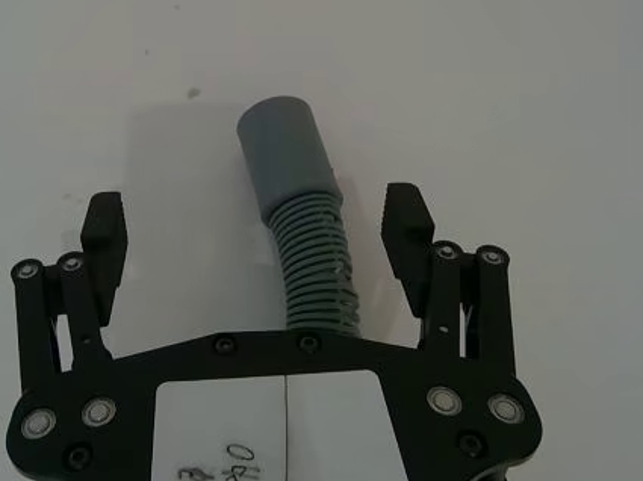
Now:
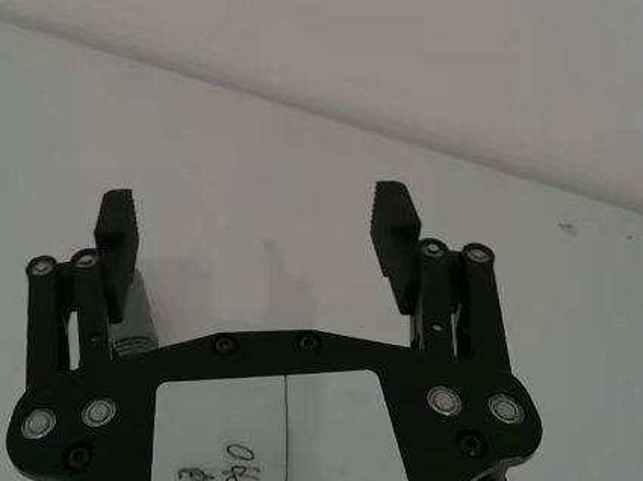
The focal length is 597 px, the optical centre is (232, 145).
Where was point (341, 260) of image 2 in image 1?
[508, 99]
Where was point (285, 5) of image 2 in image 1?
out of view
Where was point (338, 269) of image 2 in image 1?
[506, 110]
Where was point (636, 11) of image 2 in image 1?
out of view
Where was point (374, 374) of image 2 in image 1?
on the gripper
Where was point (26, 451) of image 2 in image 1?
on the gripper
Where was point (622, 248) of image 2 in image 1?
out of view
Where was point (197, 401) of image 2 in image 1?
on the gripper
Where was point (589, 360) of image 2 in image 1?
out of view
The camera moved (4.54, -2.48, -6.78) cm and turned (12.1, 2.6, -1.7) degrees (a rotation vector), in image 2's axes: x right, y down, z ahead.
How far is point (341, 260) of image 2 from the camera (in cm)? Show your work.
Same point in image 1: (508, 99)
Lens distortion: small
Without the rotation = (508, 99) rotated by (-12.1, -2.6, 1.7) degrees = (477, 233)
Shift in x = 477 − 341 = 136 px
Pixels from centre = 477 − 232 = 245 px
Depth = (focal length × move right − pixels from centre × move ahead) ÷ shift = (597 × 4.54 − 245 × (-6.78)) ÷ 136 = (2710.38 − (-1661.1)) ÷ 136 = 4371.48 ÷ 136 = 32.1 cm
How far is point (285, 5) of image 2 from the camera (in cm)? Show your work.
Same point in image 1: out of view, so can't triangulate
Estimated depth ≈ 37.4 cm
